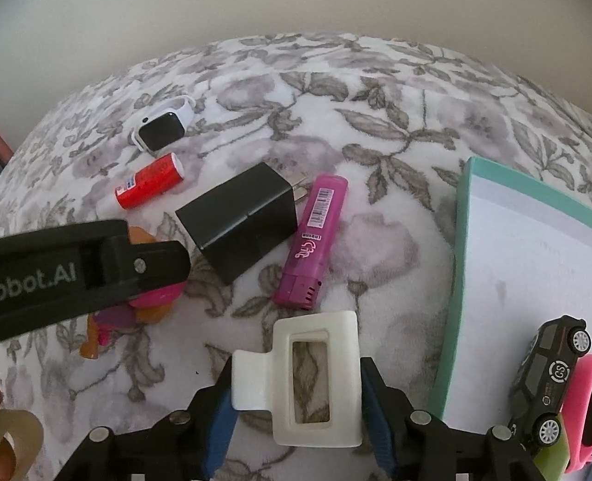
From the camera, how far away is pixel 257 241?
0.459ft

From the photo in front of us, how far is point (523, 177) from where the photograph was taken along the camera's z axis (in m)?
0.125

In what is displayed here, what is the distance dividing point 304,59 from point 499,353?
0.328 metres

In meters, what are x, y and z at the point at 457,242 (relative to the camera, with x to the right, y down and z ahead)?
(0.083, -0.002, 0.130)

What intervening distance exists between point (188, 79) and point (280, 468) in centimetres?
39.9

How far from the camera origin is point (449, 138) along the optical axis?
7.32 inches

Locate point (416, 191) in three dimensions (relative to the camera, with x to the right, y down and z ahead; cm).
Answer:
(7.3, -3.2, 16.3)

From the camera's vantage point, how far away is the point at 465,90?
0.734 ft

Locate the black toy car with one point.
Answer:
(550, 375)

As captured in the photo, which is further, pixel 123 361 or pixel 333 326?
pixel 123 361

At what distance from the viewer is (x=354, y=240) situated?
151mm

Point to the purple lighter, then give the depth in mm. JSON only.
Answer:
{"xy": [315, 241], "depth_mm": 142}

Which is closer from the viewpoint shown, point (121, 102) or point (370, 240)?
point (370, 240)

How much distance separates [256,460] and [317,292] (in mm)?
87

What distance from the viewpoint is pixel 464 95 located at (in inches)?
8.61

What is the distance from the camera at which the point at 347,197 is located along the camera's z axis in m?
0.167

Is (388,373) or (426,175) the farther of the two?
(426,175)

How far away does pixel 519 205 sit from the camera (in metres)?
0.139

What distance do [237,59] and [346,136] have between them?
22.8 cm
